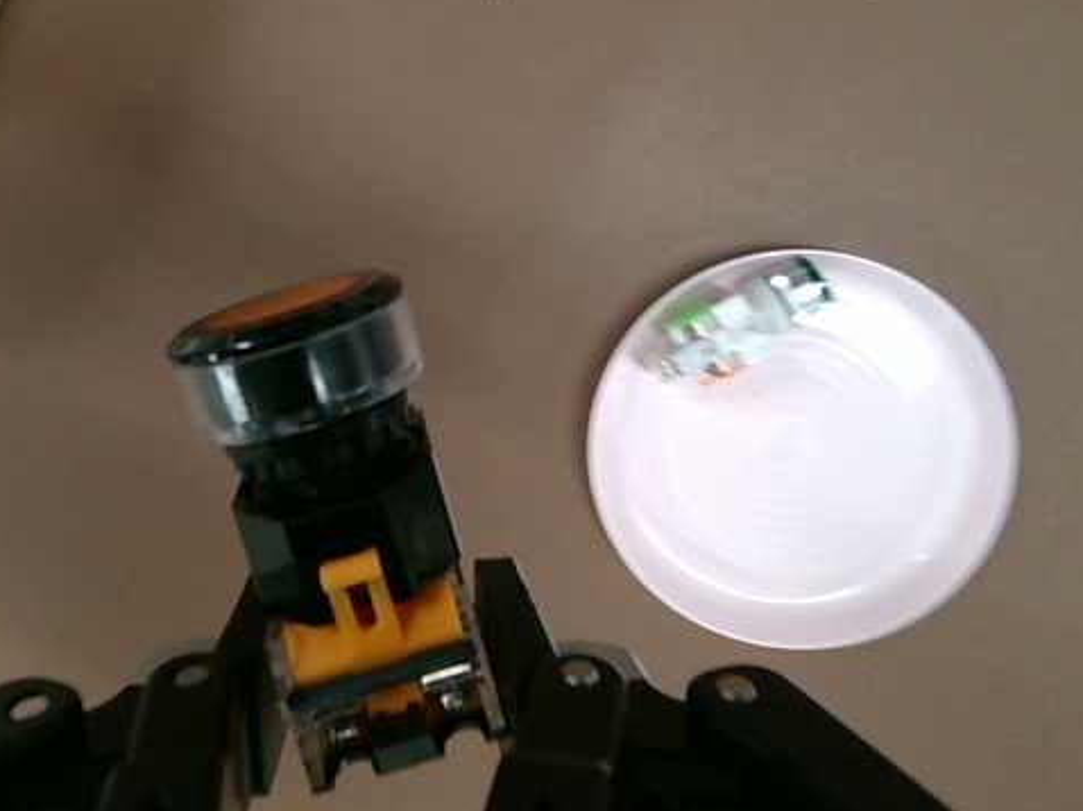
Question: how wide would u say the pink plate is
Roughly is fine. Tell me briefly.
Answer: That'd be about 19 cm.

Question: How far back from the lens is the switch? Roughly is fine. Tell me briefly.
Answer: The depth is 12 cm.

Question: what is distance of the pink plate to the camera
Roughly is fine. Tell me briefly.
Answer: Depth: 41 cm.

